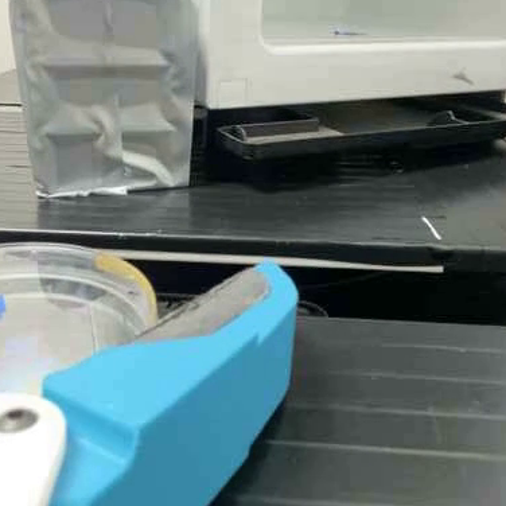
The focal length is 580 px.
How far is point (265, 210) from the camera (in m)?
0.309
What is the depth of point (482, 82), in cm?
43.1
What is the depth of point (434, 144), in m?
0.378
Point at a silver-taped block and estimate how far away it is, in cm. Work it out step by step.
Position in the image: (104, 86)
Opposite edges: (18, 79), (195, 70)
Apparent size = sqrt((195 - 18)^2 + (79 - 70)^2) = 177 px
Actual size ≈ 9.2 cm
Distance = focal length * actual size / apparent size = 580 * 9.2 / 177 = 30.1 cm
